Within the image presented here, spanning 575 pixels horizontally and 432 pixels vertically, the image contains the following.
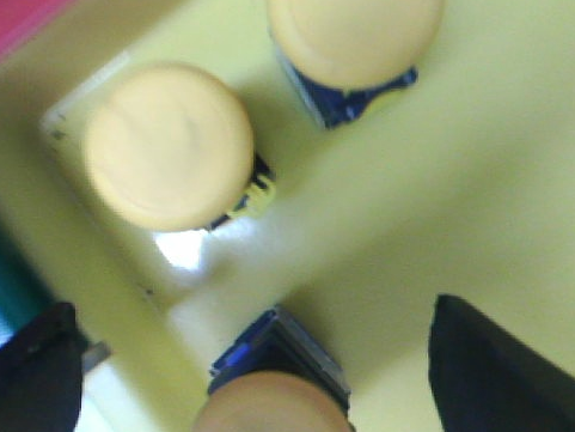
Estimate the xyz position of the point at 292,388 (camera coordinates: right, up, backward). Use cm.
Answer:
(0.1, -3.9, -13.6)

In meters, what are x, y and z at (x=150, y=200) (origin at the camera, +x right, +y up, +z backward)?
(-0.031, 0.003, -0.131)

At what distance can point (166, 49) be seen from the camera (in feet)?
0.667

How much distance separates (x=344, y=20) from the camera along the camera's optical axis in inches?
5.07

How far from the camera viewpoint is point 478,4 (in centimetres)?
20.1

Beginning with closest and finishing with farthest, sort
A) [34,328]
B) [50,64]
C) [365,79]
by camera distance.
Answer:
[34,328], [365,79], [50,64]

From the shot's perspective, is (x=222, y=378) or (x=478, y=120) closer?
(x=222, y=378)

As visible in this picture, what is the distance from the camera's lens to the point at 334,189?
0.205 m

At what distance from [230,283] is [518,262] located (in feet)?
0.319

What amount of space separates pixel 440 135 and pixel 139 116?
0.368 feet

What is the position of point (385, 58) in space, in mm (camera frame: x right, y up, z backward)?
(22, 35, -130)

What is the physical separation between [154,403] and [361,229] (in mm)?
88

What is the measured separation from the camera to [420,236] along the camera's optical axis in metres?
0.205

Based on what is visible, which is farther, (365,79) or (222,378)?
(222,378)

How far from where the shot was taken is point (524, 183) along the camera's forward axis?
7.99 inches

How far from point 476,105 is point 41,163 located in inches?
5.94

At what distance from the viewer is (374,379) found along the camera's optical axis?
20.7 centimetres

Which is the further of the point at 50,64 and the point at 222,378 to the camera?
the point at 50,64

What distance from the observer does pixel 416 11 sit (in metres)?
0.129

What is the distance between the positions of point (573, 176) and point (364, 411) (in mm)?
105

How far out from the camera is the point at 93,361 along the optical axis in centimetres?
14.9

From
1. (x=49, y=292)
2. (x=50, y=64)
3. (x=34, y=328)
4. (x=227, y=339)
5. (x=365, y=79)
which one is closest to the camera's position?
(x=34, y=328)

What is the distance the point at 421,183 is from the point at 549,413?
13.1cm
